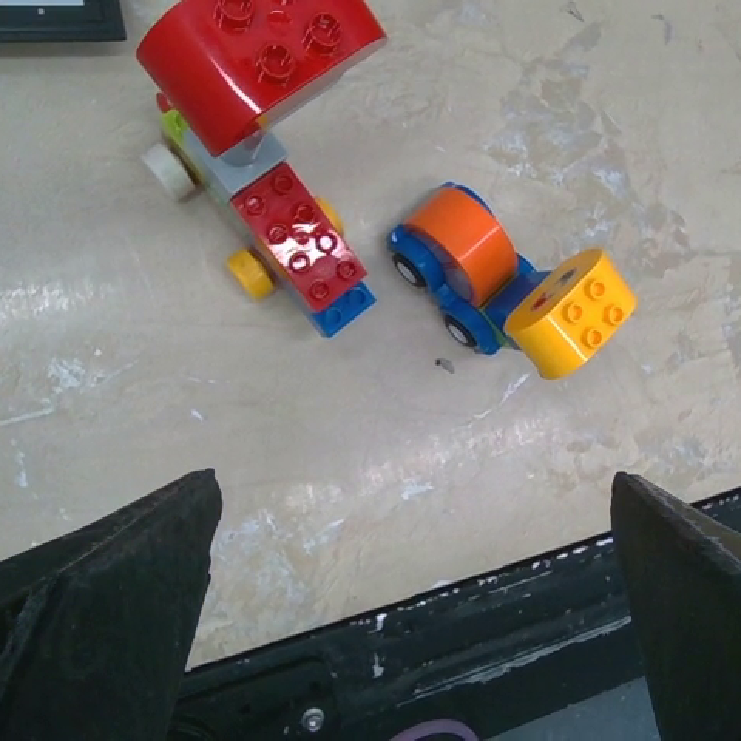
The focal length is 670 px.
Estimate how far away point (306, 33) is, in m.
0.170
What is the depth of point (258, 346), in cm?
36.8
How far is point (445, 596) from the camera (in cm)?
42.2
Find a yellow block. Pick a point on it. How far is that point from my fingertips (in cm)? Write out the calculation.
Where the fingertips would meet: at (414, 485), depth ~ 14.8 cm
Yellow block: at (561, 324), depth ~ 30.4 cm
Forward = object depth - fingertip depth = 30.4 - 14.8 = 15.6 cm
Right of the fingertips ~ 5.9 cm
Down from the fingertips ~ -4.8 cm
Distance = sqrt(forward**2 + right**2 + down**2) = sqrt(15.6**2 + 5.9**2 + (-4.8)**2) = 17.4 cm
